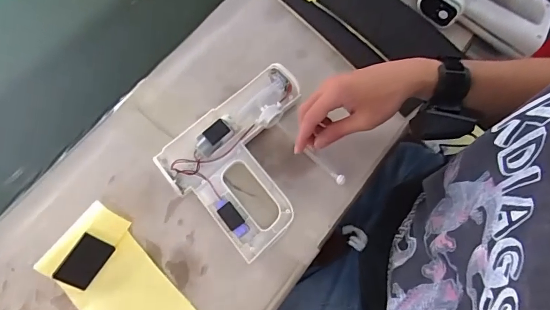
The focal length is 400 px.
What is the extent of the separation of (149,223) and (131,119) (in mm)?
151

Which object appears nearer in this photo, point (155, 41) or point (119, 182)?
point (119, 182)

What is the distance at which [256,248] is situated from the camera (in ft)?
1.58

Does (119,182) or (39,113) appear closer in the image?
(119,182)

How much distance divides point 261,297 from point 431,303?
192mm

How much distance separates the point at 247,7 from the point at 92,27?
28.9cm

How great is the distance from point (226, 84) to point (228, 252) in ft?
0.79

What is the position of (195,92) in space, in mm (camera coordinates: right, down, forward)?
(-115, -90, 581)

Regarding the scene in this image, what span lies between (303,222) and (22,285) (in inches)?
13.79

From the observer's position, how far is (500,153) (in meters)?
0.35

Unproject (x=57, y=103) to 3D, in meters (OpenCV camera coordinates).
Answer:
(-0.427, -0.101, 0.795)

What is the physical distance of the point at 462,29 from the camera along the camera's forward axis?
1.980 ft

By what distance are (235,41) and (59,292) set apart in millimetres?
405

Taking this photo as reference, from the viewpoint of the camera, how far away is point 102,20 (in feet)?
2.31

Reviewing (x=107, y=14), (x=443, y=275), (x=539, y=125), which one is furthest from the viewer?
(x=107, y=14)

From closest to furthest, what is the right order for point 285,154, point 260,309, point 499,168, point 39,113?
point 499,168 → point 260,309 → point 285,154 → point 39,113

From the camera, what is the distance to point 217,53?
588mm

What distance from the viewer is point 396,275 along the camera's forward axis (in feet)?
1.59

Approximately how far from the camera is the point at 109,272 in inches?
19.18

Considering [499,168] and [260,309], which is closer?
[499,168]

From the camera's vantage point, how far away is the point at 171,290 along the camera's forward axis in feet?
1.58

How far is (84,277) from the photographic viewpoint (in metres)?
0.48

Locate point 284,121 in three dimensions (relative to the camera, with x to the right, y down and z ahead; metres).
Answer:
(0.013, -0.045, 0.548)
